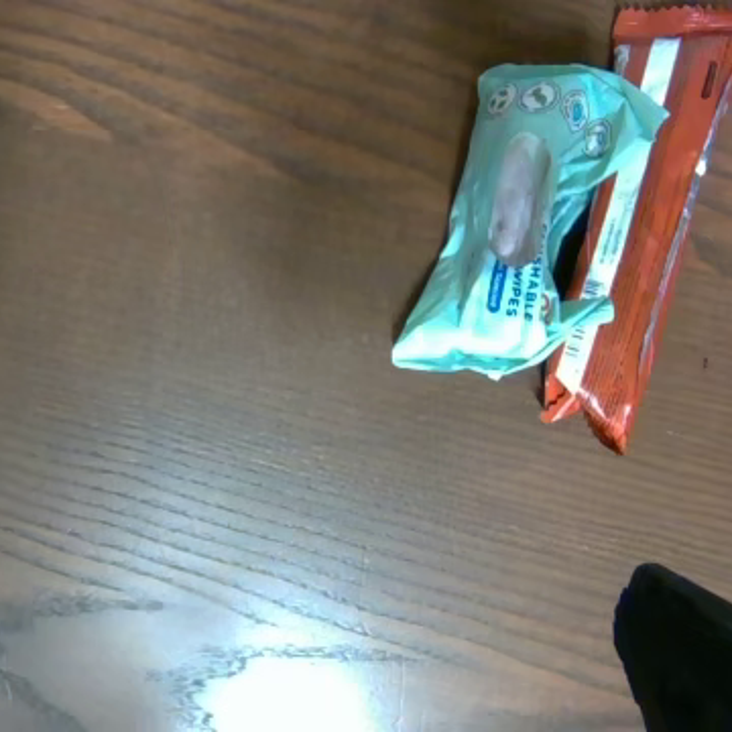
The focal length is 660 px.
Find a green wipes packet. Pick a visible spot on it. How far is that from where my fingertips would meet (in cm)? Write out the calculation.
Where the fingertips would meet: pixel (290, 601), depth ≈ 9.5 cm
Green wipes packet: pixel (566, 125), depth ≈ 22.3 cm
Forward = object depth − fingertip depth = 22.3 − 9.5 = 12.8 cm
Right of the fingertips ≈ 9.2 cm
Down from the fingertips ≈ -11.6 cm
Straight-line distance = √(forward² + right² + down²) = √(12.8² + 9.2² + (-11.6)²) = 19.6 cm
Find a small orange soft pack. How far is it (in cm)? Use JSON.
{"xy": [684, 43], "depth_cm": 23.3}
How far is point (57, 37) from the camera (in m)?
0.265
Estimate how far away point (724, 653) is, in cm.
7.3
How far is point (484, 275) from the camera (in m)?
0.228
